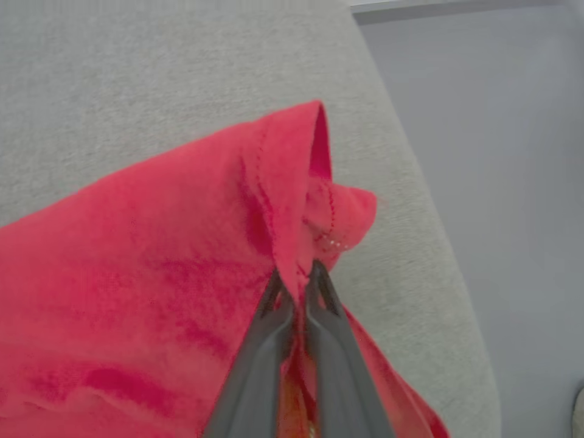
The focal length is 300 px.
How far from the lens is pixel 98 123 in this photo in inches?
8.64

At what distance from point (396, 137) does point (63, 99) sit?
26.8cm

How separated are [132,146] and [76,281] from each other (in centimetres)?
10.1

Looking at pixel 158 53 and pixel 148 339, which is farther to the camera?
pixel 158 53

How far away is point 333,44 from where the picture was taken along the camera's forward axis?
0.291 metres

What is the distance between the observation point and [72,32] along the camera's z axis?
25.3 cm

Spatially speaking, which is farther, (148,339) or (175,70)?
(175,70)

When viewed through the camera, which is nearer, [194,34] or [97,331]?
[97,331]

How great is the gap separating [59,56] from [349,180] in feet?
0.860

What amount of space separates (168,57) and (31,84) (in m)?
0.109

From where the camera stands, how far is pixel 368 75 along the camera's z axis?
280 millimetres

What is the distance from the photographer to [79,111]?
222 millimetres

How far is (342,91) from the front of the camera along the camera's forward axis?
266 millimetres

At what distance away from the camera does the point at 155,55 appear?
250 mm

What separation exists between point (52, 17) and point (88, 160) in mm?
170

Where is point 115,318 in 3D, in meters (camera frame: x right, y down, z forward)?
(-0.101, 0.057, 0.169)

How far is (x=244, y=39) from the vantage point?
0.271m

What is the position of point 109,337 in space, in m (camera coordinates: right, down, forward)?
(-0.105, 0.068, 0.169)

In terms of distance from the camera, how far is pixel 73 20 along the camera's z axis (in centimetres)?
25.9

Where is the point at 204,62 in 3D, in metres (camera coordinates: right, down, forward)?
(-0.075, -0.134, 0.253)

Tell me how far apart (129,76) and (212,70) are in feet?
0.218
